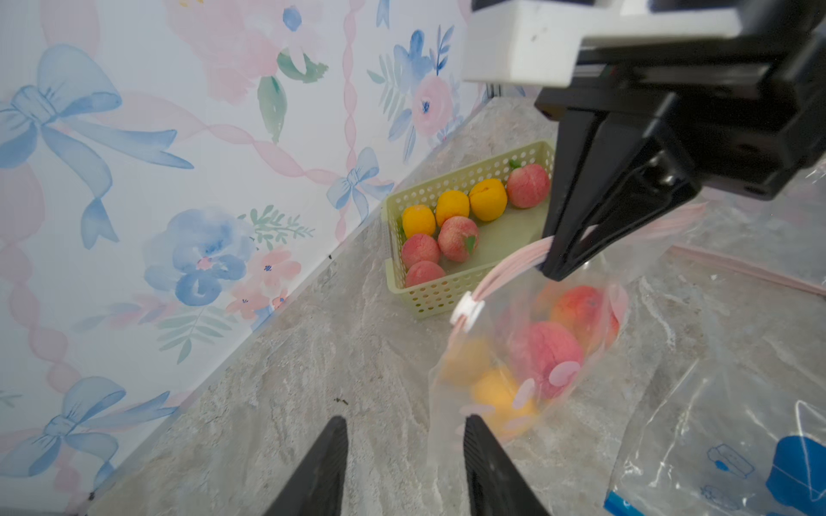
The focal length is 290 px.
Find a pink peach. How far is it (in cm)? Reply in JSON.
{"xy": [460, 231], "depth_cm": 43.6}
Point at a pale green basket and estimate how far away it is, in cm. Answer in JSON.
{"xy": [514, 230], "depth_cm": 48.1}
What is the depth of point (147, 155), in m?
0.377
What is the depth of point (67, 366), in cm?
37.9
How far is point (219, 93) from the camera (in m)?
0.410
